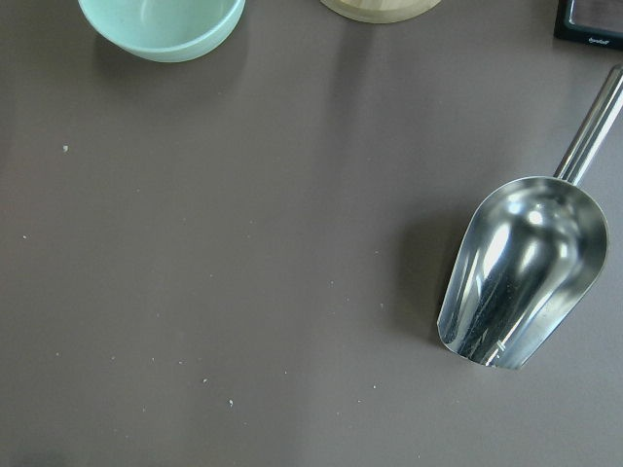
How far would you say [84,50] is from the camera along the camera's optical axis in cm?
39.7

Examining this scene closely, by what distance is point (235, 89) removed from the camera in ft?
1.270

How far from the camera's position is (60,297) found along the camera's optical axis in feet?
1.216

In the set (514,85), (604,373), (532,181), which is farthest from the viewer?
(514,85)

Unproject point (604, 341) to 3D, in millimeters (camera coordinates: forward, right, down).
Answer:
(350, 228, 85)

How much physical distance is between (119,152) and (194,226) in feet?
0.303

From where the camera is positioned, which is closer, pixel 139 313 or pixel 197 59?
pixel 139 313

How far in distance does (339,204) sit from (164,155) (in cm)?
15.4

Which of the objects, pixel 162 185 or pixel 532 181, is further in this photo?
pixel 162 185

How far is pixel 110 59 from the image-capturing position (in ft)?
1.295

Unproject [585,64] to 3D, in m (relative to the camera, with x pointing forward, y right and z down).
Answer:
(0.378, 0.230, -0.141)

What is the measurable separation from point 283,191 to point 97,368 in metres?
0.208

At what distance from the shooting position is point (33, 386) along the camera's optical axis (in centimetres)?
36.3

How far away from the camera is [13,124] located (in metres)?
0.391

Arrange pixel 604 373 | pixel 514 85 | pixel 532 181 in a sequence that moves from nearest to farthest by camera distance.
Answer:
pixel 532 181 < pixel 604 373 < pixel 514 85

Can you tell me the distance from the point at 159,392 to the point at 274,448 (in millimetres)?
101

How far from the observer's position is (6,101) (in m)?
0.394

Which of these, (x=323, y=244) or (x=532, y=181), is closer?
(x=532, y=181)

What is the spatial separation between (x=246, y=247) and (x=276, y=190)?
0.054 meters

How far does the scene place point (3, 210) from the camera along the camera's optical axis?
38.1 cm

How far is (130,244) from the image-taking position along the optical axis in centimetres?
37.4

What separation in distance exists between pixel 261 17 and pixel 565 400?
40.1cm

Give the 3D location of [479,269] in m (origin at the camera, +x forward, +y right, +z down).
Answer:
(0.337, 0.125, 0.028)
